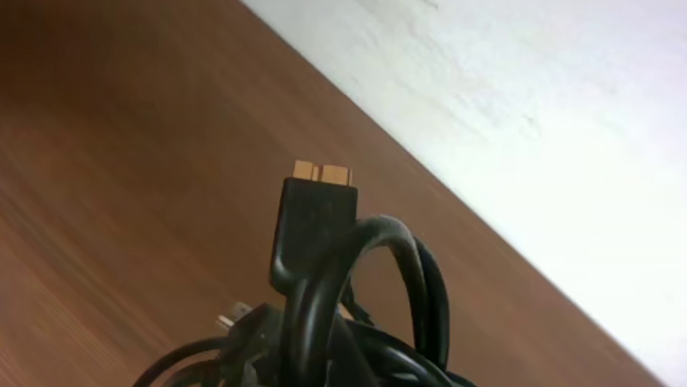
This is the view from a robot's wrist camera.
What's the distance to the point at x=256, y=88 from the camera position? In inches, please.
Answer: 22.4
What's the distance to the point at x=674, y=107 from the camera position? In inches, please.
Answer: 18.5
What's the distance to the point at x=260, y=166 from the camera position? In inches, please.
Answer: 20.1
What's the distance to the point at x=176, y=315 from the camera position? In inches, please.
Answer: 15.2
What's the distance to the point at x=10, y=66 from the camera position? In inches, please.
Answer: 16.6
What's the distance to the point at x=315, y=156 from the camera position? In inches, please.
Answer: 22.0
